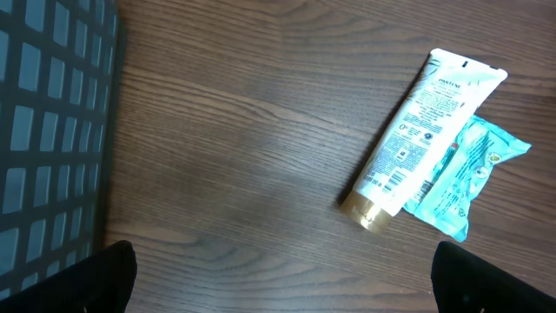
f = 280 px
Nearer to the end effector: the gold cap located at x=367, y=211 or the teal packet located at x=464, y=177?
The gold cap.

